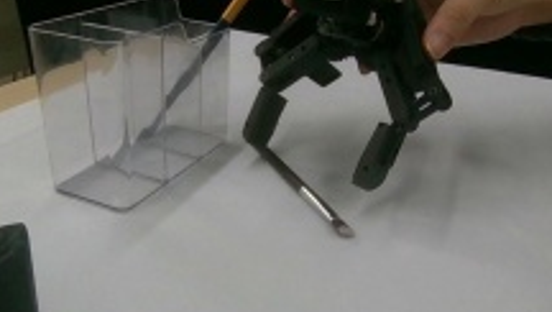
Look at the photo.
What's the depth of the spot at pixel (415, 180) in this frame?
Roughly 15.2 in from the viewpoint.
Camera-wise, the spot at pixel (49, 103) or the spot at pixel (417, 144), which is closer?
The spot at pixel (49, 103), it seems.
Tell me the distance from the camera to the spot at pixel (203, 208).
It's about 13.2 in away.
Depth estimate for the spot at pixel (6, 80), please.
The camera is 70.6 in from the spot at pixel (6, 80).
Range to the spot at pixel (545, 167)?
Around 16.4 in.
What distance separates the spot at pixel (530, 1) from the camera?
The depth is 14.4 in.
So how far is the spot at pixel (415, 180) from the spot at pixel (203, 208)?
Estimated: 5.9 in.
